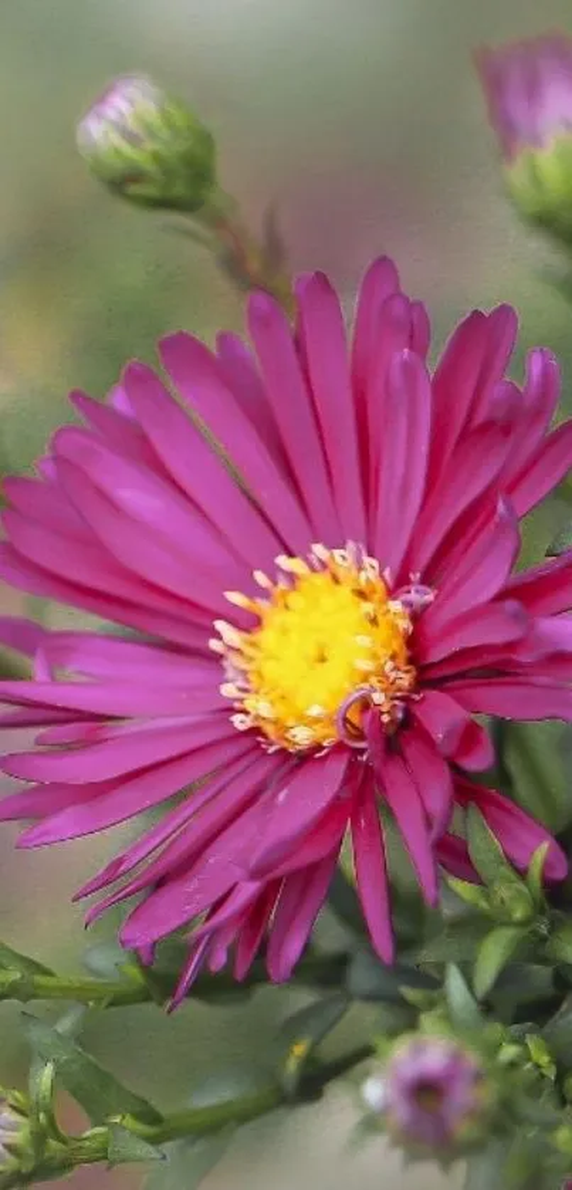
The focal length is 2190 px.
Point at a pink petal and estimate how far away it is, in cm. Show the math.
Pixel: (334, 398)
Edges: (314, 276), (356, 540)
Size in the image = √((356 − 314)² + (540 − 276)²) = 267 px
True size ≈ 1.4 cm
Distance = focal length × true size ÷ size in the image = 2190 × 1.4 ÷ 267 = 11.5 cm
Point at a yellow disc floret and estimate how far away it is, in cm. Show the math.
Pixel: (318, 651)
Edges: (260, 732), (378, 565)
Size in the image = √((378 − 260)² + (732 − 565)²) = 204 px
True size ≈ 1.1 cm
Distance = focal length × true size ÷ size in the image = 2190 × 1.1 ÷ 204 = 11.8 cm
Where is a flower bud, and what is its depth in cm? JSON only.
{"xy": [148, 146], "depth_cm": 12.2}
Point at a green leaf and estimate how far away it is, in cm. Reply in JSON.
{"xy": [85, 1075], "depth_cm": 11.4}
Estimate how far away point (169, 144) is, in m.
0.12
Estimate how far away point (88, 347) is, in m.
0.13
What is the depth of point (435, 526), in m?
0.11
